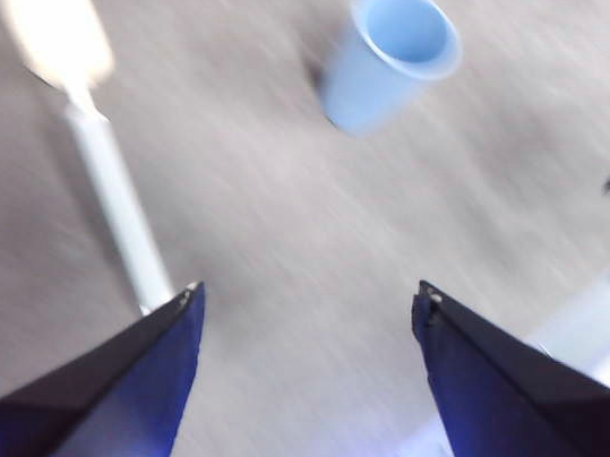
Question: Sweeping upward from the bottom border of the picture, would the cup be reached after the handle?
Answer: yes

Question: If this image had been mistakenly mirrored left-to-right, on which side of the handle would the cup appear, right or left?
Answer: left

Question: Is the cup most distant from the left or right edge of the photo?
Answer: left

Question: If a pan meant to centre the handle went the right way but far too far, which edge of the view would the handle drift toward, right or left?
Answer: right

